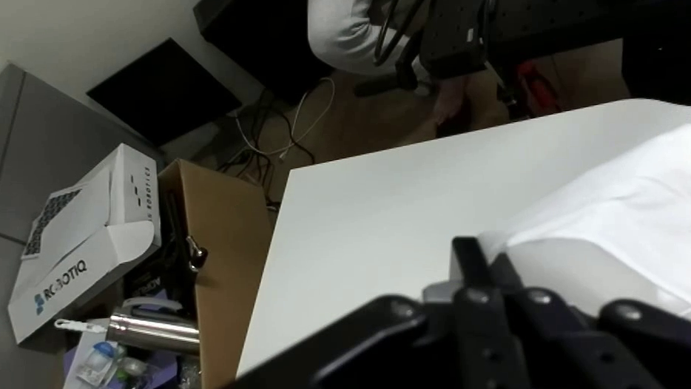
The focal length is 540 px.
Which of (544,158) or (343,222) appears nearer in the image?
(544,158)

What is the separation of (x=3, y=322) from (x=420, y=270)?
50.55 inches

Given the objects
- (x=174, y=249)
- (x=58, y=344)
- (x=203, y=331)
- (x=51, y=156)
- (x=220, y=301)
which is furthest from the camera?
(x=51, y=156)

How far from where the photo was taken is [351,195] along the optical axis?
2.303 feet

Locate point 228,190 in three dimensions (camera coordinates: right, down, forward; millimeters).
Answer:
(-336, -10, 1593)

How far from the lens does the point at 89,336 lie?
4.547 feet

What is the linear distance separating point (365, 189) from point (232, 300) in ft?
2.340

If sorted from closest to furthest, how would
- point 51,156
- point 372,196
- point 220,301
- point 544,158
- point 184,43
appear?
point 544,158 < point 372,196 < point 220,301 < point 51,156 < point 184,43

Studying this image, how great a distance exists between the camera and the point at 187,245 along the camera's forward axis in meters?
1.258

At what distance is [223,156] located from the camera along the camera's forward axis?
2.385 m

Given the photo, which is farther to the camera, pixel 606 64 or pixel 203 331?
pixel 606 64

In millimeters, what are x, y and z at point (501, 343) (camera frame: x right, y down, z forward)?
(29, 28, 99)

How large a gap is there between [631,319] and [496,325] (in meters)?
0.031

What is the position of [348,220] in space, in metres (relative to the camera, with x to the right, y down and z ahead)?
(0.004, 0.034, 0.685)

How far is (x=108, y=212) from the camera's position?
4.466 ft

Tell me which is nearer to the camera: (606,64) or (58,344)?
(606,64)

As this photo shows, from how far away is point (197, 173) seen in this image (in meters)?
1.539

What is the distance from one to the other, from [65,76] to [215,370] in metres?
1.494

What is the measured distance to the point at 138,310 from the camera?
1.195 metres

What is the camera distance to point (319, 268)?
2.228ft

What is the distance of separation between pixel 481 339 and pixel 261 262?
4.567ft

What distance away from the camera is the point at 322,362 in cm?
10.1

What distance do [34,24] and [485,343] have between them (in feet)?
7.398
